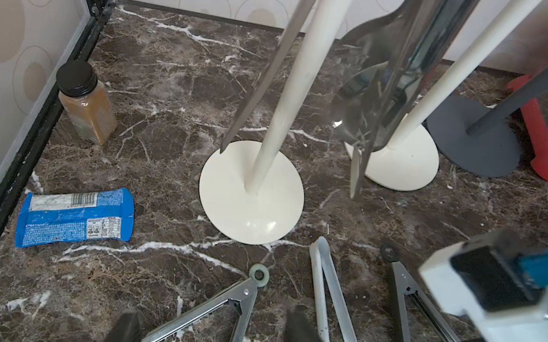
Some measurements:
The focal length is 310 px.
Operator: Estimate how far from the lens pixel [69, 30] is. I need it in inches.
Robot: Approximately 19.4 in
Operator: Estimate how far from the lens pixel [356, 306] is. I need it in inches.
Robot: Approximately 15.3 in
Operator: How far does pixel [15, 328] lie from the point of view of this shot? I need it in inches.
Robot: Approximately 11.0 in
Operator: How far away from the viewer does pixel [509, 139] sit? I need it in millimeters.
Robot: Approximately 562 mm
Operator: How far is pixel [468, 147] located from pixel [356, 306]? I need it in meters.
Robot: Approximately 0.305 m
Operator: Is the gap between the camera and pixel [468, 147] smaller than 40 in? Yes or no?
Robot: Yes
